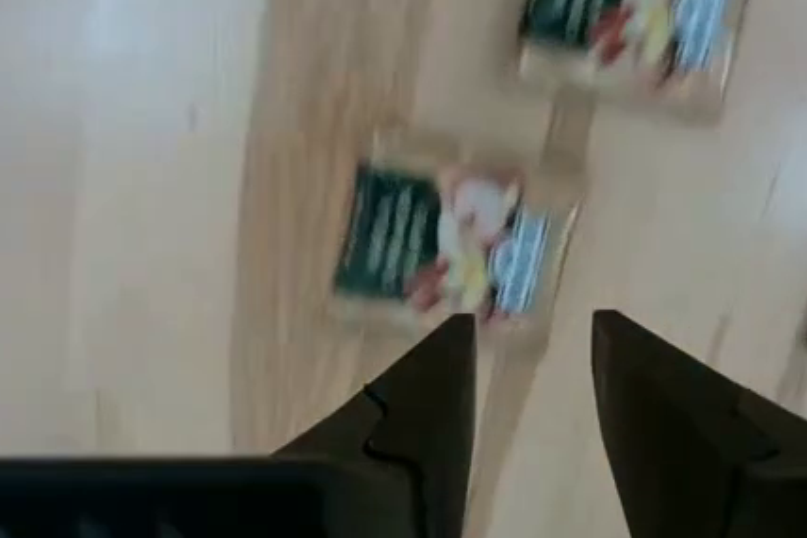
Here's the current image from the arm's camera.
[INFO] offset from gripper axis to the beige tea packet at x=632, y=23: 3.6cm to the right, 5.3cm up
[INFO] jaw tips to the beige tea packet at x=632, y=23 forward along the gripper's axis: 10.6cm
